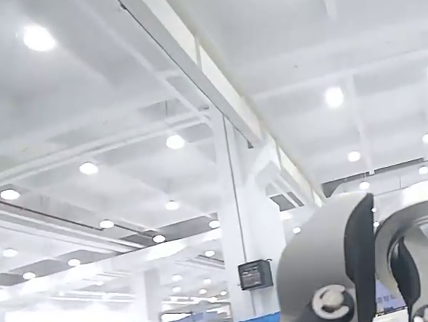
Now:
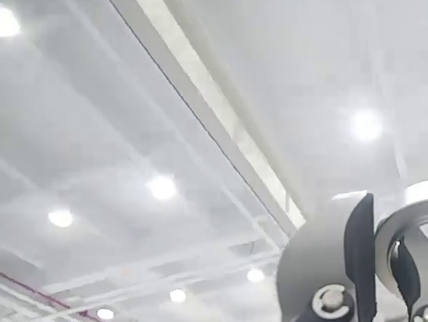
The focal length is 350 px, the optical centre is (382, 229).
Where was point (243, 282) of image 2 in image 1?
[162, 149]
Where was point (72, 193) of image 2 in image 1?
out of view
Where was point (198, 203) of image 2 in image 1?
[88, 57]
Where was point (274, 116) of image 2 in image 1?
out of view
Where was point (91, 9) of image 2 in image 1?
out of view
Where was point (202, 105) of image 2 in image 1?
out of view
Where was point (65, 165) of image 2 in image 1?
out of view
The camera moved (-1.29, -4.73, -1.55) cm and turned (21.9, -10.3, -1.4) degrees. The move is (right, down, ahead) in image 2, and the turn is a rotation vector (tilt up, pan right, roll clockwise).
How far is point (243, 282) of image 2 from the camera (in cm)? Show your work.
In image 1: (162, 149)
Lens distortion: too large to triangulate
Depth by eye ~ 997.8 cm
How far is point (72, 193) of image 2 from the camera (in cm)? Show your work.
In image 1: out of view, so can't triangulate
Depth by eye ~ 781.8 cm
